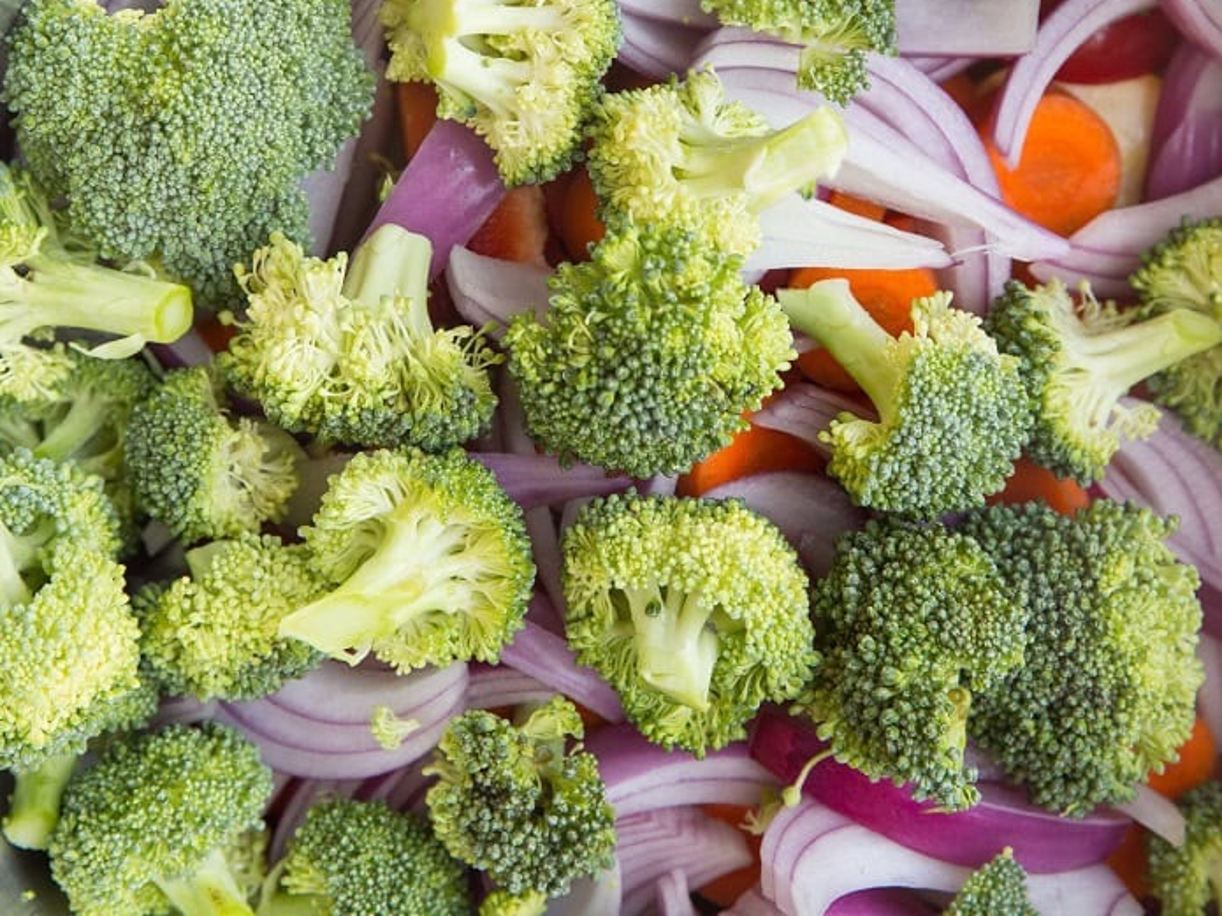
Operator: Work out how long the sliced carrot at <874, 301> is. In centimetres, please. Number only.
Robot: 2.9
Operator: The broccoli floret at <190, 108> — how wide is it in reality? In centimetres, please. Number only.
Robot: 5.5
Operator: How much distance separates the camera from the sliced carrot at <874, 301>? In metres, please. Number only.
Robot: 0.404
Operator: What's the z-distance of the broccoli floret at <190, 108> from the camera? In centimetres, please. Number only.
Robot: 37.2
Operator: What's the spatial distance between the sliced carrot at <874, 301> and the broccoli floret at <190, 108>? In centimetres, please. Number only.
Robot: 12.4
